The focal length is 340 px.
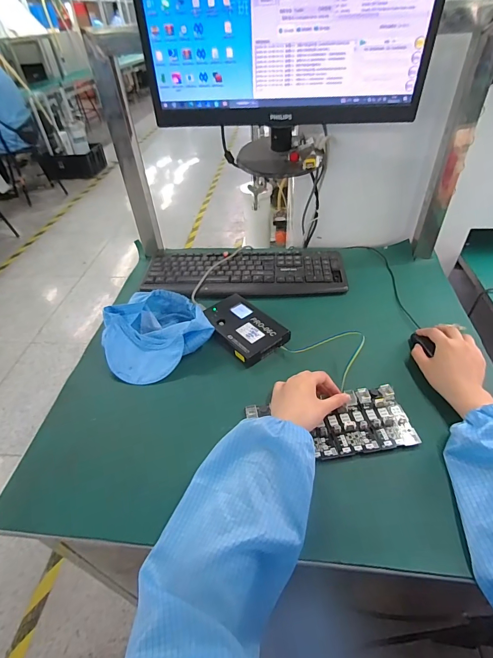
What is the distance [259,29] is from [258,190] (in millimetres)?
1349

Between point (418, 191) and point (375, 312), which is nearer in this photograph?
point (375, 312)

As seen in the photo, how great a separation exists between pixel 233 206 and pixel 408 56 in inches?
89.10

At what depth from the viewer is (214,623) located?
11.89 inches

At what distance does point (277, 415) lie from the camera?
46.1 cm

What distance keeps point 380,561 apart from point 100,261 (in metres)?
2.289

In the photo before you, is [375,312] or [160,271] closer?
[375,312]

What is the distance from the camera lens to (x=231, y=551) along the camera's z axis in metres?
0.335

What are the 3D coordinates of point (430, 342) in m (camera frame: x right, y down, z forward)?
(0.291, 0.022, 0.546)

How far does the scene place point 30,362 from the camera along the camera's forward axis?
1618 mm

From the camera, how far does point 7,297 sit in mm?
1999

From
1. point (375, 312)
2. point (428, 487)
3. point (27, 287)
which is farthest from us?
point (27, 287)

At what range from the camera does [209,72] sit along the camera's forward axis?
1.789 feet

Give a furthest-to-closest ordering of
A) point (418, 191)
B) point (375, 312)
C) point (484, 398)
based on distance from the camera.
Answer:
point (418, 191) > point (375, 312) > point (484, 398)

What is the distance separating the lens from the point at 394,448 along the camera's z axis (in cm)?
46.0

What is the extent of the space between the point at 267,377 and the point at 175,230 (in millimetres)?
2227

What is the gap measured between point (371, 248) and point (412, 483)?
558mm

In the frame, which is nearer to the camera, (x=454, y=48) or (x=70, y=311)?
(x=454, y=48)

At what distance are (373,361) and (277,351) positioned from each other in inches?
6.34

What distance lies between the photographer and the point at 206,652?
11.14 inches

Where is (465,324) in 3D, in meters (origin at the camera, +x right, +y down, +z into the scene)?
(0.397, -0.009, 0.624)

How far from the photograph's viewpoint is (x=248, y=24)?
19.75 inches

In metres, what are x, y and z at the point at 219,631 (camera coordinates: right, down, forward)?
(-0.023, 0.263, 0.299)
